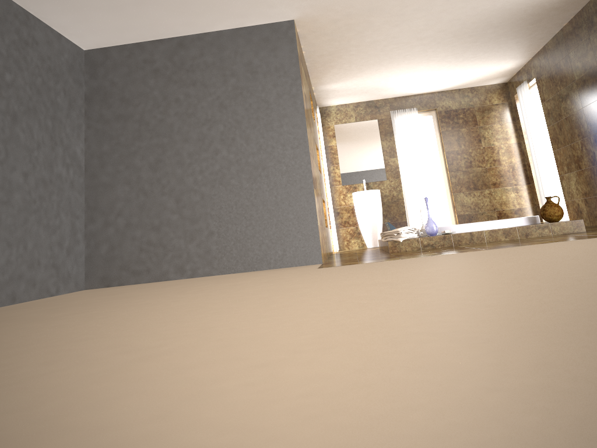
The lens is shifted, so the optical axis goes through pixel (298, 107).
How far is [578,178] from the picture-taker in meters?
6.62

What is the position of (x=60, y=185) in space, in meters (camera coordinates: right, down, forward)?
(-2.23, 0.73, 4.72)

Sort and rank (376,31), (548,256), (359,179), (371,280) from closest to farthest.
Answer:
1. (371,280)
2. (548,256)
3. (376,31)
4. (359,179)

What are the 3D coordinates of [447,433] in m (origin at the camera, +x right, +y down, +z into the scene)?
(0.17, 0.36, 0.57)

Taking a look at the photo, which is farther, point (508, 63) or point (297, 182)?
point (508, 63)

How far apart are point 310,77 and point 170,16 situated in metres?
2.81

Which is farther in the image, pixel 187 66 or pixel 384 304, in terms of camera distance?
pixel 187 66

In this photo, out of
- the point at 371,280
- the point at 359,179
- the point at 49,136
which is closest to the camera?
the point at 371,280

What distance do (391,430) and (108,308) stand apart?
237 cm

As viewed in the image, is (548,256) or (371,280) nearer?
(371,280)

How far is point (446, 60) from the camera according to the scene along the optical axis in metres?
7.29

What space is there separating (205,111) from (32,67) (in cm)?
163

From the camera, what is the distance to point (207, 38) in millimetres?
5413

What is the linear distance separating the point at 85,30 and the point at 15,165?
1.58 meters

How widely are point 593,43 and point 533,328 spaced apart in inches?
225

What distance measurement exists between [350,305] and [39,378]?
95 cm

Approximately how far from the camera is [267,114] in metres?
5.14

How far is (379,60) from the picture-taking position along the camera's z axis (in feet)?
22.9

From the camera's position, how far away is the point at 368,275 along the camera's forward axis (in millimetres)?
2857

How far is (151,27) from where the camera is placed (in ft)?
16.9

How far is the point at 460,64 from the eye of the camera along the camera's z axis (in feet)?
24.7

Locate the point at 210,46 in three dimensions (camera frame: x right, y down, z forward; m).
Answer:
(-0.94, -0.66, 5.39)

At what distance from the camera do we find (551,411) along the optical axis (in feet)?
1.95
